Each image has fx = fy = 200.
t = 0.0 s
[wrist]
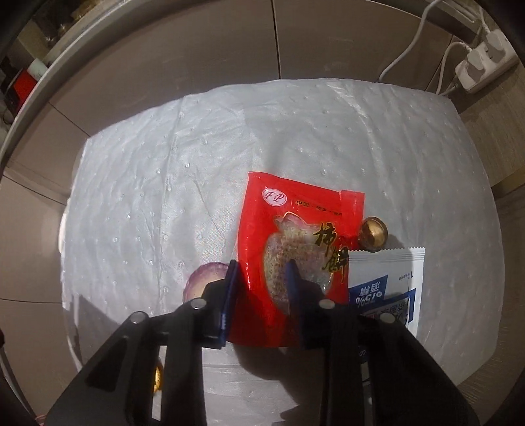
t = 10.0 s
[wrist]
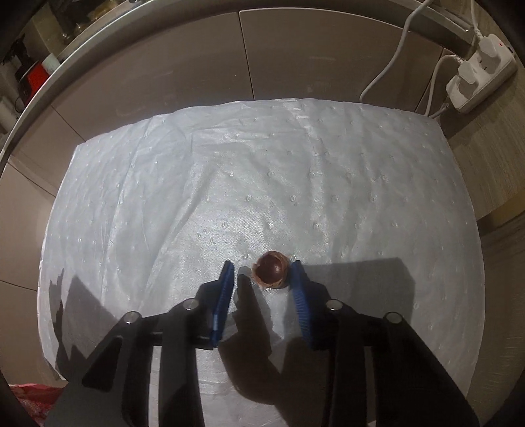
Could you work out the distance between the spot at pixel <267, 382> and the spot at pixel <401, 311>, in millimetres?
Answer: About 110 millimeters apart.
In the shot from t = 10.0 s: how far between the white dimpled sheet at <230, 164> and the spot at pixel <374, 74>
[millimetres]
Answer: approx 260 millimeters
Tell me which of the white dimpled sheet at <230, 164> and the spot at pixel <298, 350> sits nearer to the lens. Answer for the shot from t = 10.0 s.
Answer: That's the spot at pixel <298, 350>.
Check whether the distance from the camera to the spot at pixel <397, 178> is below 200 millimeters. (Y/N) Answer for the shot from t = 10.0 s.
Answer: Y
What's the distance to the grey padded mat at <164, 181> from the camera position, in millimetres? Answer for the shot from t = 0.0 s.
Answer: Its depth is about 174 millimeters.
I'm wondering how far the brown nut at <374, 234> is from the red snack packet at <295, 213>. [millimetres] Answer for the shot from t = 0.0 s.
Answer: Best guess: 58 millimeters.
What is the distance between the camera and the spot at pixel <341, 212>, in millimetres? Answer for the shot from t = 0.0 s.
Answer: It's 139 millimeters away.
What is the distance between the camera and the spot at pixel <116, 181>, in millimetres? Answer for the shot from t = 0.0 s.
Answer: 186 millimeters or so.
